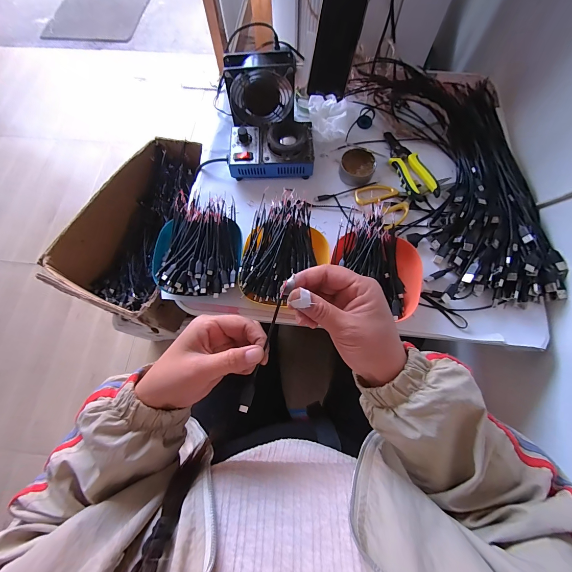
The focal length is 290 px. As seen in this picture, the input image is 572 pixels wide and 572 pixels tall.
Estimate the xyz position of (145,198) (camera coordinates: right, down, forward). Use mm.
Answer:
(-388, -242, 792)

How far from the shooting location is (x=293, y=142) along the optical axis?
0.497m

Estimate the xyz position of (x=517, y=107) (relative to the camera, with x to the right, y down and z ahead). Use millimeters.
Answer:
(439, -338, 544)

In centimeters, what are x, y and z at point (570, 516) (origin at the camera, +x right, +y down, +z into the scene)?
(22.7, 18.3, 22.8)

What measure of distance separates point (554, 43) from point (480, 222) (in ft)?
1.103

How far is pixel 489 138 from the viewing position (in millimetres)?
527

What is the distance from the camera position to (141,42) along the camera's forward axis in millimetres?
1441

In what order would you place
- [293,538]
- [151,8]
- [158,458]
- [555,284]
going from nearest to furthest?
[293,538] < [158,458] < [555,284] < [151,8]

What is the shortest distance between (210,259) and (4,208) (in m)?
1.190

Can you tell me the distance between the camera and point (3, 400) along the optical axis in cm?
87.9

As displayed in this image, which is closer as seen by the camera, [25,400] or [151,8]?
[25,400]

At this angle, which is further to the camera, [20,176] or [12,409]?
[20,176]

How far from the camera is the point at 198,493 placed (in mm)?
254

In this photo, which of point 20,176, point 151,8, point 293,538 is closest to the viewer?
point 293,538

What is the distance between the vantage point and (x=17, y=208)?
1.090 metres

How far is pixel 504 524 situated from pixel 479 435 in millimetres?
73

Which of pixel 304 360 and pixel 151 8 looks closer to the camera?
pixel 304 360

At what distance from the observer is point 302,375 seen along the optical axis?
88.2 cm

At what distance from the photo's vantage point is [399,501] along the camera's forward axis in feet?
0.783

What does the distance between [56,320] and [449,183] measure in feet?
3.894

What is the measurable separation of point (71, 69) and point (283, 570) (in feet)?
6.246

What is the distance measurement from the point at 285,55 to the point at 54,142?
3.979 feet

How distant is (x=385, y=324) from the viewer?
0.255 m
